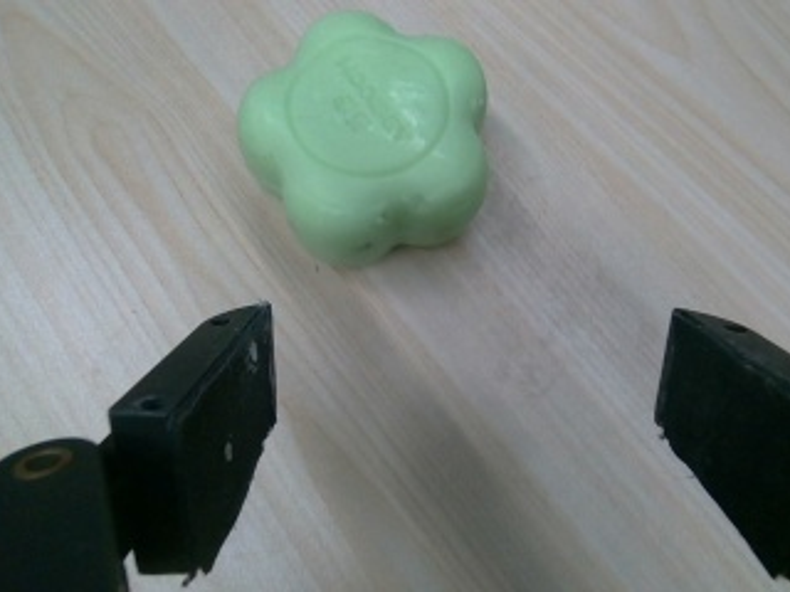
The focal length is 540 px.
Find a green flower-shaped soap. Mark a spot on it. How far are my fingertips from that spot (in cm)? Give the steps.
Where the fingertips would meet: pixel (456, 326), depth ≈ 11.2 cm
Green flower-shaped soap: pixel (361, 117), depth ≈ 12.8 cm
Ahead = object depth - fingertip depth = 12.8 - 11.2 = 1.6 cm
Right of the fingertips ≈ -2.1 cm
Down from the fingertips ≈ -4.9 cm
Distance = sqrt(ahead^2 + right^2 + down^2) = sqrt(1.6^2 + (-2.1)^2 + (-4.9)^2) = 5.6 cm
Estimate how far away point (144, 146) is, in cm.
16.1
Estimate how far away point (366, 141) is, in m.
0.13
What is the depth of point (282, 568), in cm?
13.4
